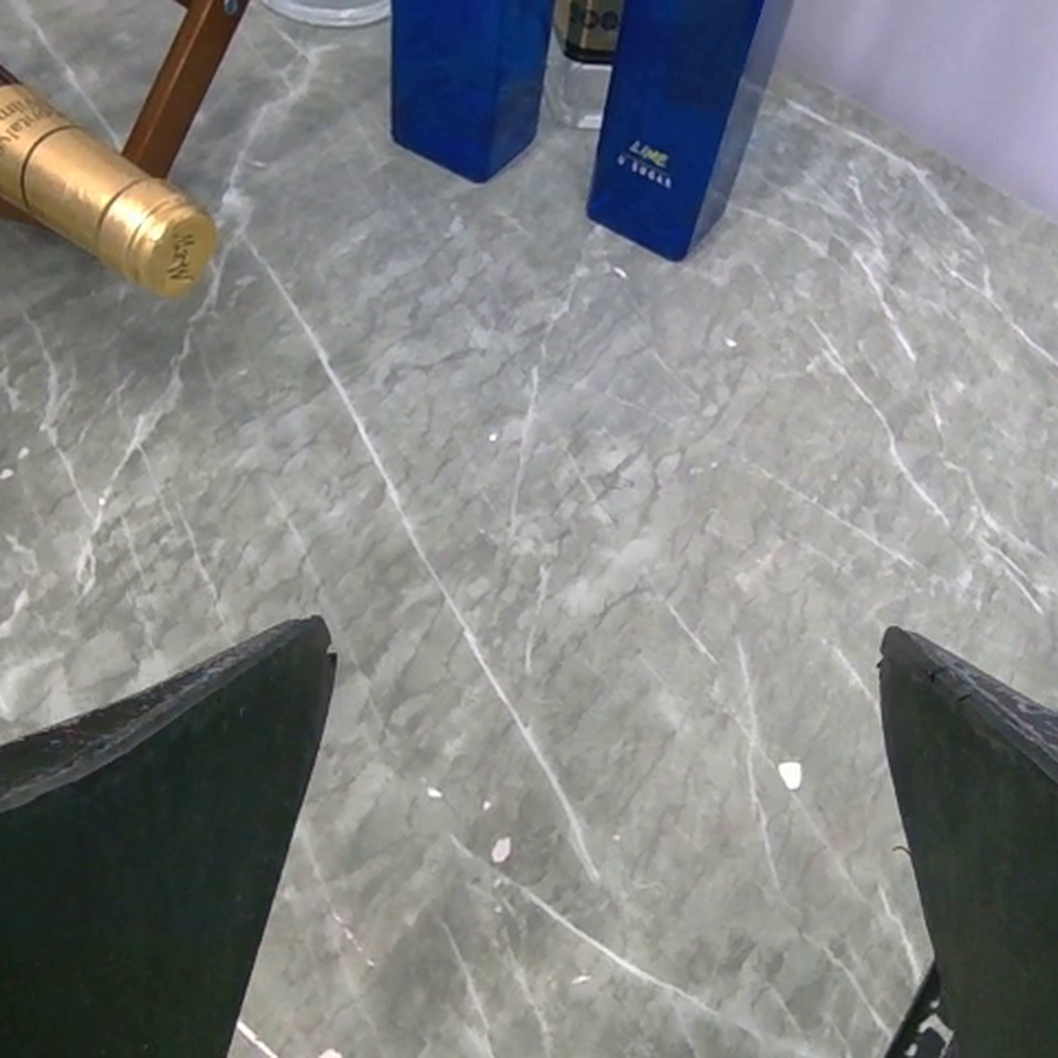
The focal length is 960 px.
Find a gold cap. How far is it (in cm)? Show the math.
Location: (29, 155)
Edge pixels: (58, 230), (111, 150)
Size in the image = √((111 − 58)² + (230 − 150)²) = 96 px
Actual size ≈ 2.6 cm
Depth = focal length × actual size / size in the image = 960 × 2.6 / 96 = 26.0 cm
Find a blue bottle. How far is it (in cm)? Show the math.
Location: (699, 45)
Edge pixels: (608, 90), (749, 136)
Size in the image = √((749 − 608)² + (136 − 90)²) = 148 px
Actual size ≈ 7.0 cm
Depth = focal length × actual size / size in the image = 960 × 7.0 / 148 = 45.4 cm
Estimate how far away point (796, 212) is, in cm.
54.1
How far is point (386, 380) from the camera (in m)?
0.407
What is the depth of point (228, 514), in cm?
35.5
